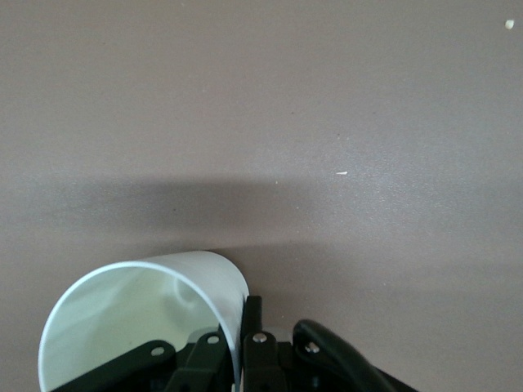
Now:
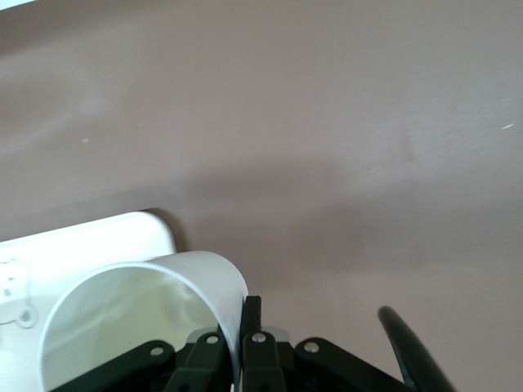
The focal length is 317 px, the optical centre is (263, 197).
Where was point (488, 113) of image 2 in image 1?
[324, 151]
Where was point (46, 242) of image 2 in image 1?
out of view
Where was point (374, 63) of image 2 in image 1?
[196, 53]
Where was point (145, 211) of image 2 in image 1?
out of view
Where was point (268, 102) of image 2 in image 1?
[52, 73]
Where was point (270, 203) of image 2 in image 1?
[28, 213]
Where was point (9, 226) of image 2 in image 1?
out of view
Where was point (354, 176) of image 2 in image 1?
[143, 199]
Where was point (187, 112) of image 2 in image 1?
out of view
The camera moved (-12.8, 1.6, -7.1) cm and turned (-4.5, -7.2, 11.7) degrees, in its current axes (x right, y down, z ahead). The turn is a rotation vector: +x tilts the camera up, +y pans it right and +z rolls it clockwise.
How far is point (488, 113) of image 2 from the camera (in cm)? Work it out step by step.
Match in image 1: (324, 151)
Lens distortion: small
With the camera's turn undone = (324, 151) rotated by (4.5, 7.2, -11.7) degrees = (354, 107)
Parallax in x = 354 - 488 = -134 px
Pixels from centre = 354 - 263 = 91 px
Depth = (focal length * move right - pixels from centre * move ahead) / parallax = (317 * (-12.8) - 91 * (-7.1)) / (-134) = (-4057.6 - (-646.1)) / (-134) = -3411.5 / (-134) = 25.5 cm
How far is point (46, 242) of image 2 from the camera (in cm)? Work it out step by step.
Match in image 1: out of view, so can't triangulate
Estimated depth: about 33.8 cm
